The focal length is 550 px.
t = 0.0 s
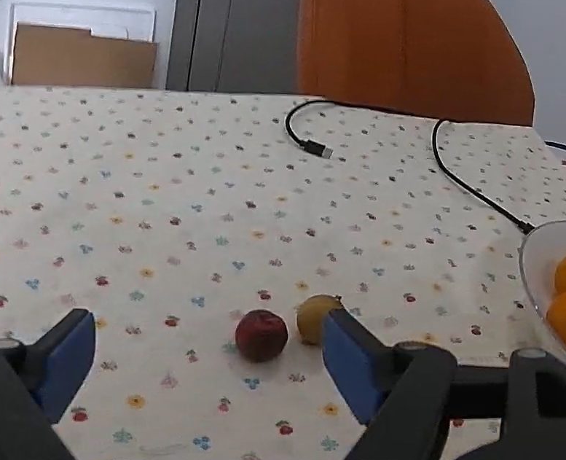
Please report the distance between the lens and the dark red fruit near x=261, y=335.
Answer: 25.5 cm
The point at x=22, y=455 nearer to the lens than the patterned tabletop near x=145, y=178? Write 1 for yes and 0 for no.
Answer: 1
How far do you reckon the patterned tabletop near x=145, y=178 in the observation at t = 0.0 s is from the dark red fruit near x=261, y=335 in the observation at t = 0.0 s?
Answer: 17.2 cm
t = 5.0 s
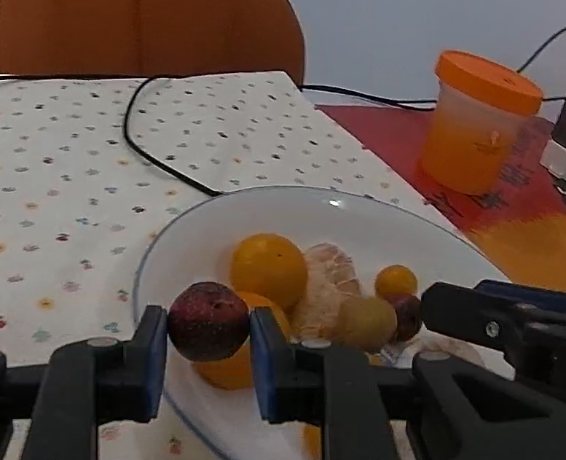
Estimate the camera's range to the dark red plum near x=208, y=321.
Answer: 15.0 cm
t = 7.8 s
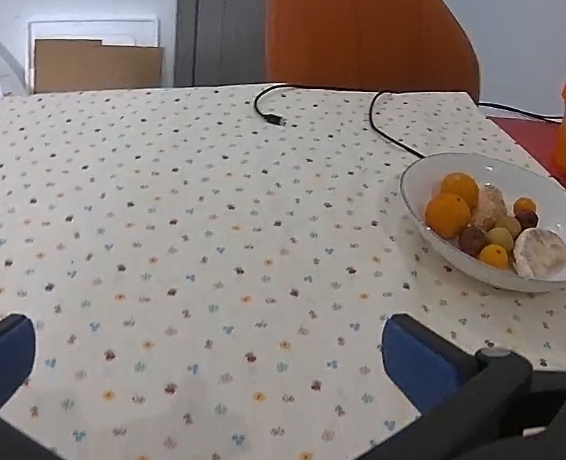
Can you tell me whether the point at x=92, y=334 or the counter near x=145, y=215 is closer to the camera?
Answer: the point at x=92, y=334
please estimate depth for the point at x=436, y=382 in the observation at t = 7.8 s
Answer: 11.3 cm
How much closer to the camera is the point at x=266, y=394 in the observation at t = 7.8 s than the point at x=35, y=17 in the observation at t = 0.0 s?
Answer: 113.7 cm
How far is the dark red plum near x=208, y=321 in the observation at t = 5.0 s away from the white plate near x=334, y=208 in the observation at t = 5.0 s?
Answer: 18.0 cm
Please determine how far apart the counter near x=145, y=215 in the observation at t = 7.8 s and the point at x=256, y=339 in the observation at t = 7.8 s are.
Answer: 16.5 cm
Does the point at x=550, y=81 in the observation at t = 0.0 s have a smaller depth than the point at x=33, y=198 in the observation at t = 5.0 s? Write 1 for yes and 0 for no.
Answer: 0
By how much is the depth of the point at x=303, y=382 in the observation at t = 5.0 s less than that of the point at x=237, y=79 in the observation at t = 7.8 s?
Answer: 183.5 cm
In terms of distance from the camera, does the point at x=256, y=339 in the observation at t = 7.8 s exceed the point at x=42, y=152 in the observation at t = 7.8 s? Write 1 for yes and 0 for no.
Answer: 0
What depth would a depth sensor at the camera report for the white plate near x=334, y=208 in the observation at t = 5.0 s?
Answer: 31.9 cm
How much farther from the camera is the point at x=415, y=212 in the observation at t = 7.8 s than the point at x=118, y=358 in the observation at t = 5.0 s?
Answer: 35.6 cm
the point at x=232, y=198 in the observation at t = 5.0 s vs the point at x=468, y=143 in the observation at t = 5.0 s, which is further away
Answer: the point at x=468, y=143 in the observation at t = 5.0 s
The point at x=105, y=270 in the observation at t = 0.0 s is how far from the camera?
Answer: 28.8 cm
